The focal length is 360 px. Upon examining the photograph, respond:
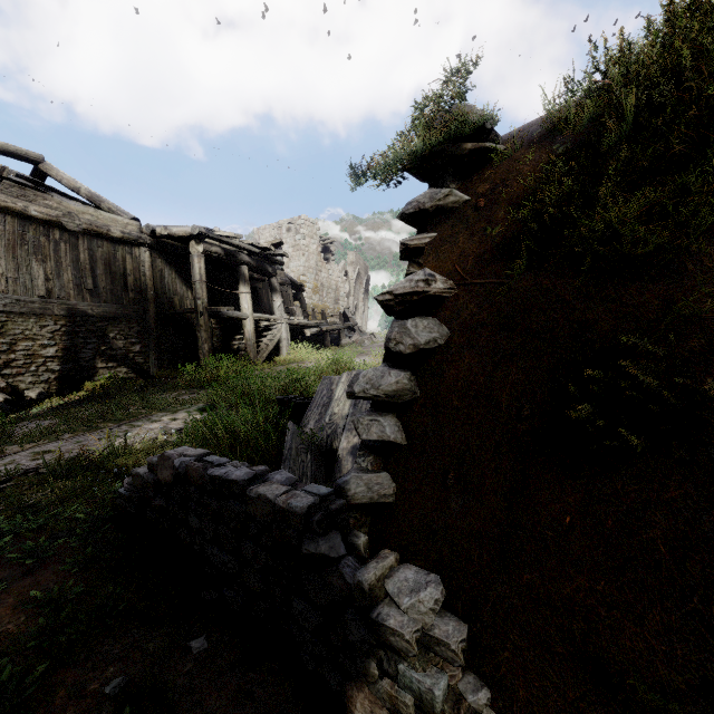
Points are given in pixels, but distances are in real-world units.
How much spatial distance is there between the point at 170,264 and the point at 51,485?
11.1 metres

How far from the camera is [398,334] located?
1.85m

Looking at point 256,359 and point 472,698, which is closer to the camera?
point 472,698

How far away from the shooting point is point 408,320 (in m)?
1.90

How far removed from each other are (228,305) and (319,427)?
1280cm

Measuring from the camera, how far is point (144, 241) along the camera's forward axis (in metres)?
12.1

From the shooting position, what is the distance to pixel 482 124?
1.80 meters

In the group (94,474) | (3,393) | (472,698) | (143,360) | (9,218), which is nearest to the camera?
(472,698)

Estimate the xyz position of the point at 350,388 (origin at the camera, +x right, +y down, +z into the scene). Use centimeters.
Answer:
(-3, 17, 194)

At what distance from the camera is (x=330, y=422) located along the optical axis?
4824 mm

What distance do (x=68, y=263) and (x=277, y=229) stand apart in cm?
2175

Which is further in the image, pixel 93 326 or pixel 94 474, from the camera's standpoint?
pixel 93 326

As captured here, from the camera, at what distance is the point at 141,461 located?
436 centimetres

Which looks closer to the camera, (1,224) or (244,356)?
(1,224)

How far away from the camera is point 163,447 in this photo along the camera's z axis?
16.3 feet

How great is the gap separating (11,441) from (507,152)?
24.1 feet

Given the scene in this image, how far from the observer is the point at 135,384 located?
938 cm

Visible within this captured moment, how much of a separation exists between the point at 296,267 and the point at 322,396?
979 inches

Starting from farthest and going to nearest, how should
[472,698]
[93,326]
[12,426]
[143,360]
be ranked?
[143,360] → [93,326] → [12,426] → [472,698]

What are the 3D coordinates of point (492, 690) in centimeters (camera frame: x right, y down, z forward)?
(51, 125, 134)

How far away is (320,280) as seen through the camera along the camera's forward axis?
30.3 m

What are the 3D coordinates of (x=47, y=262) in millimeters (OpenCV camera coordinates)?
(-8218, -2502, 9477)

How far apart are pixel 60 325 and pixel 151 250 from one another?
415 centimetres
